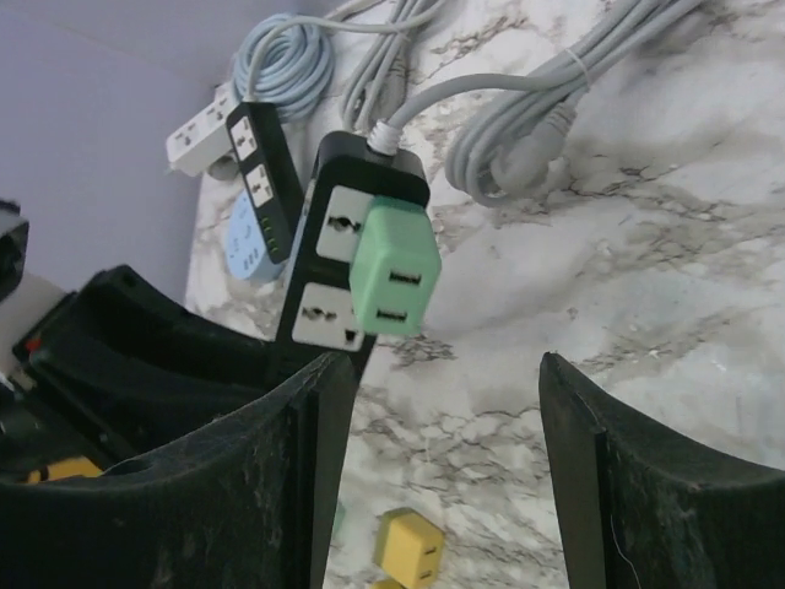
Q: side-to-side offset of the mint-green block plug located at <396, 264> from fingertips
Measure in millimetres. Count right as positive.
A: -19
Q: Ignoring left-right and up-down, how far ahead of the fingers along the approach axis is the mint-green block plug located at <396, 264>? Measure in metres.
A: 0.051
